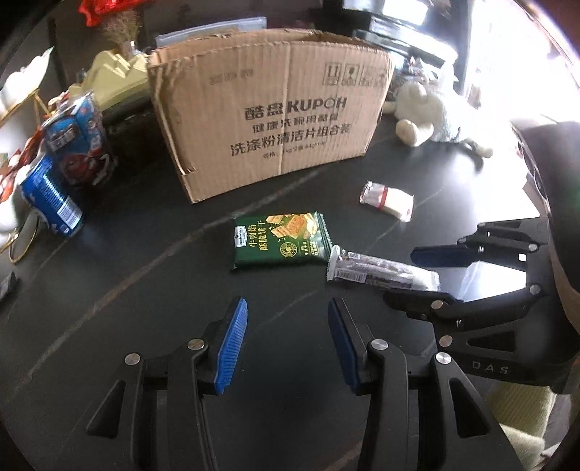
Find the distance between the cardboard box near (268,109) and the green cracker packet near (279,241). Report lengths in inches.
About 5 inches.

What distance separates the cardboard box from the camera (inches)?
About 6 inches.

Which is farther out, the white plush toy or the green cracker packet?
The white plush toy.

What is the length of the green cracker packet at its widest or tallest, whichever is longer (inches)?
About 3 inches.

